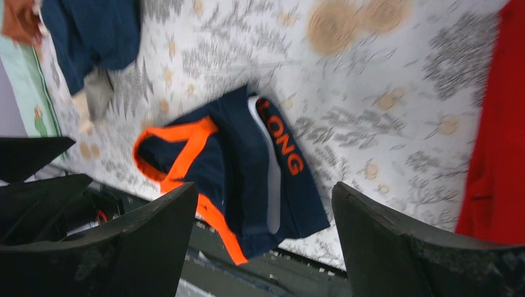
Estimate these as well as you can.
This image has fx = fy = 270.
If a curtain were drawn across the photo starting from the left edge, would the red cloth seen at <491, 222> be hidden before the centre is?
No
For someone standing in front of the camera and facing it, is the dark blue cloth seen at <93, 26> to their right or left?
Right
